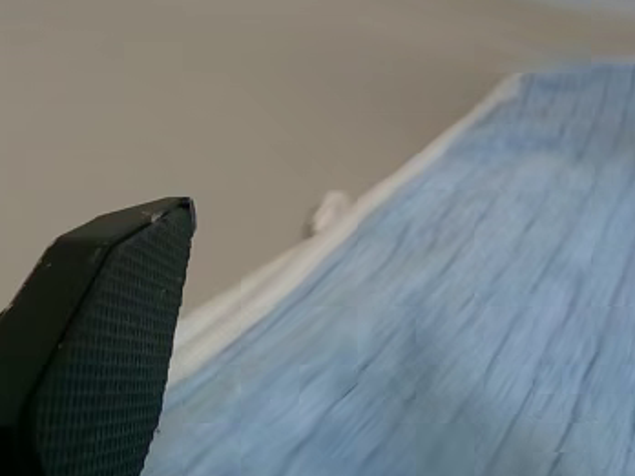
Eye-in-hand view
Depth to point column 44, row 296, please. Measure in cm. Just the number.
7.2
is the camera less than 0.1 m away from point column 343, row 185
no
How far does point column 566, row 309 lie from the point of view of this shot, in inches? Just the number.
7.9
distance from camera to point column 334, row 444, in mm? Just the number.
144
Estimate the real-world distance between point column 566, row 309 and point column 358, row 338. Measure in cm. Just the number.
6.3
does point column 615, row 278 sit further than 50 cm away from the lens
no
